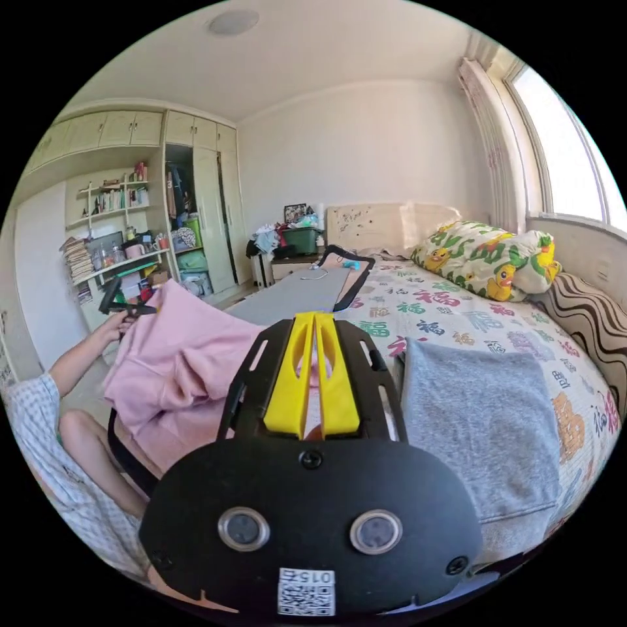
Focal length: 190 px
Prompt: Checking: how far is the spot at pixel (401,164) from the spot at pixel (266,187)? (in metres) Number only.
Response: 1.86

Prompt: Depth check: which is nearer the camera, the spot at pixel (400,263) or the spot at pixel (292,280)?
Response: spot at pixel (292,280)

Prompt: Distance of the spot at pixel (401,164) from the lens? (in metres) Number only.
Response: 1.58

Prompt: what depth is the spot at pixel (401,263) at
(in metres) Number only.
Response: 1.49

